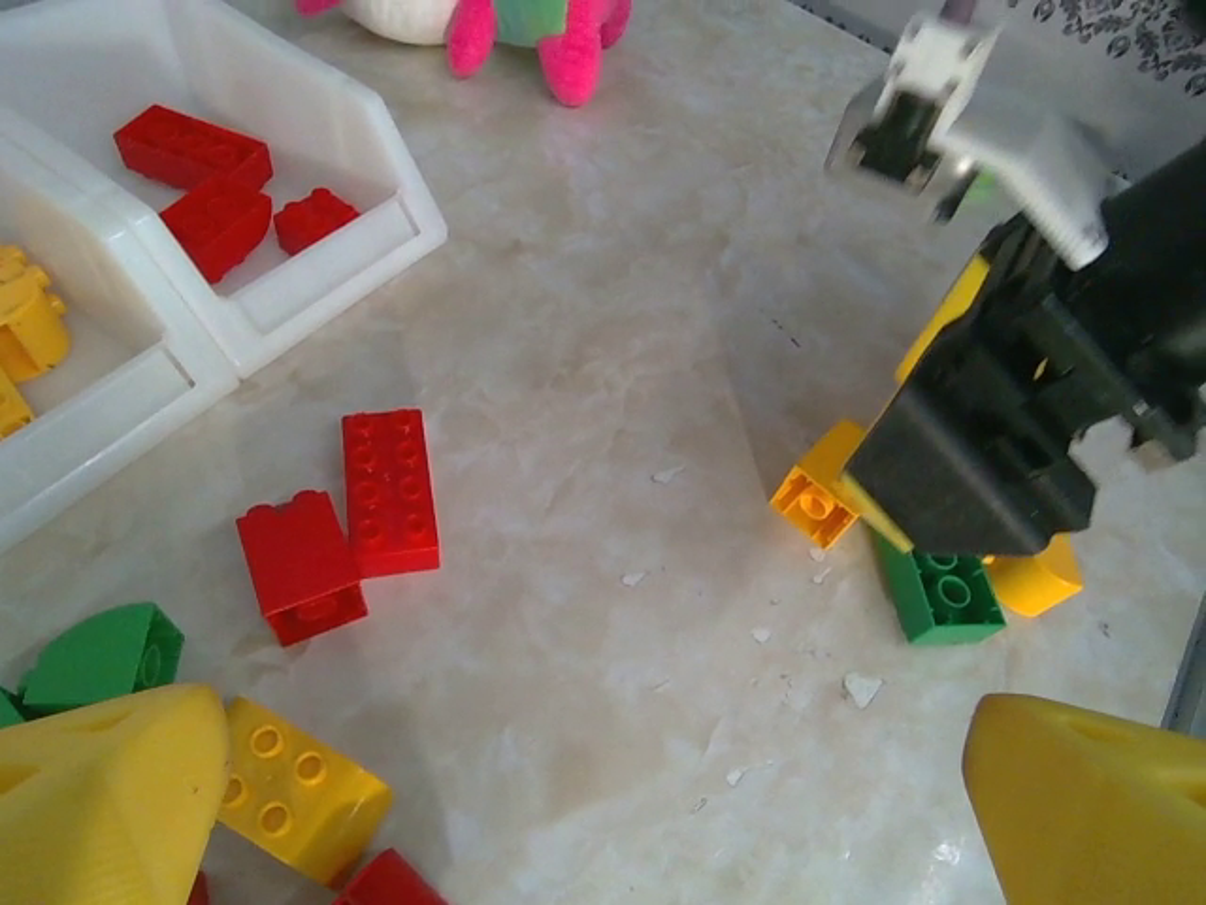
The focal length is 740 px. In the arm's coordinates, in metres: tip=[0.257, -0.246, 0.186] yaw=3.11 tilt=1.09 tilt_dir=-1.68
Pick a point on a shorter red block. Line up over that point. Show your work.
Shorter red block: at (304, 570)
Spot straight below the gripper: (506, 884)
Gap right in the image ≈ -0.076 m
Gap up in the image ≈ 0.086 m
Image right, in the arm's axes = (cos(yaw), sin(yaw)) = (cos(3.11), sin(3.11)) = (-1.000, 0.032)
Image up, in the arm's axes = (-sin(yaw), cos(yaw)) = (-0.032, -1.000)
Move = gap right * image right + gap up * image up = -0.076 * (-1.000, 0.032) + 0.086 * (-0.032, -1.000) = (0.073, -0.088) m
New position = tip + move = (0.257, -0.246) + (0.073, -0.088) = (0.330, -0.334) m
Length of the move = sqrt(0.073^2 + (-0.088)^2) = 0.114 m
Lined up already (within 0.02 m)? 0.114 >= 0.02, so no
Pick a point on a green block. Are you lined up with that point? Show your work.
Green block: at (945, 598)
Spot straight below the gripper: (506, 884)
Gap right in the image ≈ 0.161 m
Gap up in the image ≈ 0.098 m
Image right, in the arm's axes = (cos(yaw), sin(yaw)) = (cos(3.11), sin(3.11)) = (-1.000, 0.032)
Image up, in the arm's axes = (-sin(yaw), cos(yaw)) = (-0.032, -1.000)
Move = gap right * image right + gap up * image up = 0.161 * (-1.000, 0.032) + 0.098 * (-0.032, -1.000) = (-0.164, -0.093) m
New position = tip + move = (0.257, -0.246) + (-0.164, -0.093) = (0.093, -0.339) m
Length of the move = sqrt((-0.164)^2 + (-0.093)^2) = 0.189 m
Lined up (within 0.02 m)? 0.189 >= 0.02, so no
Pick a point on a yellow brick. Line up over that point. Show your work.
Yellow brick: at (298, 800)
Spot straight below the gripper: (506, 884)
Gap right in the image ≈ -0.065 m
Gap up in the image ≈ 0.018 m
Image right, in the arm's axes = (cos(yaw), sin(yaw)) = (cos(3.11), sin(3.11)) = (-1.000, 0.032)
Image up, in the arm's axes = (-sin(yaw), cos(yaw)) = (-0.032, -1.000)
Move = gap right * image right + gap up * image up = -0.065 * (-1.000, 0.032) + 0.018 * (-0.032, -1.000) = (0.064, -0.020) m
New position = tip + move = (0.257, -0.246) + (0.064, -0.020) = (0.321, -0.266) m
Length of the move = sqrt(0.064^2 + (-0.020)^2) = 0.067 m
Lined up already (within 0.02 m)? 0.067 >= 0.02, so no
